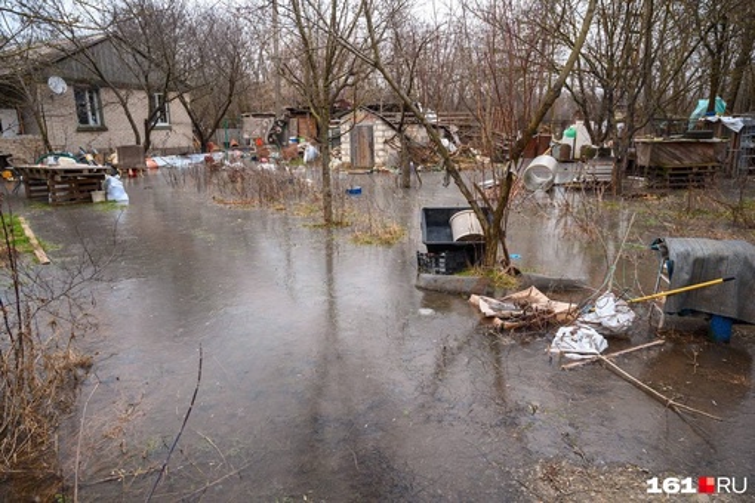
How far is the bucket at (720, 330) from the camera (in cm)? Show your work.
Opposite edges: (721, 316), (721, 342)
Real size ≈ 24.1 cm
Size in pixels = 342 - 316 = 26 px
Focal length ≈ 500 px
Distance = focal length · real size / size in pixels = 500 · 24.1 / 26 = 463.5 cm
